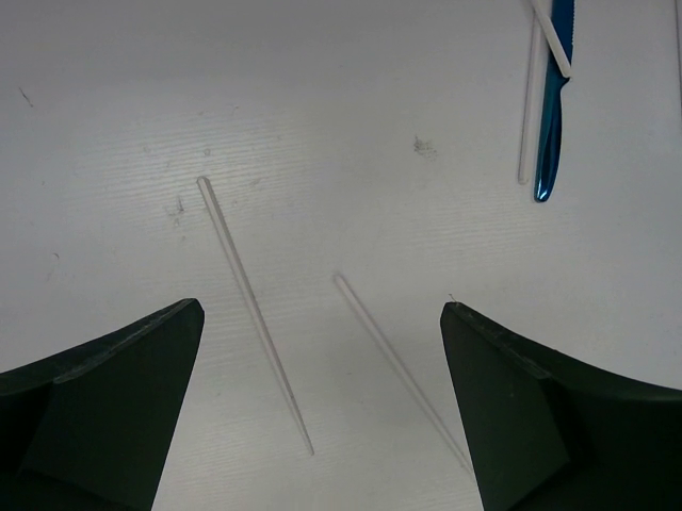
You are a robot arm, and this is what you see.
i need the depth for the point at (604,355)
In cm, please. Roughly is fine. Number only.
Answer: 35
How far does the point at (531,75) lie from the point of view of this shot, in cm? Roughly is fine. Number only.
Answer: 34
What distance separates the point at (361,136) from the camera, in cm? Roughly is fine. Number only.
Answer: 32
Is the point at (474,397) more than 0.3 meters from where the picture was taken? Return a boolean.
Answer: False
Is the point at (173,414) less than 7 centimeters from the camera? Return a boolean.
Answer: False
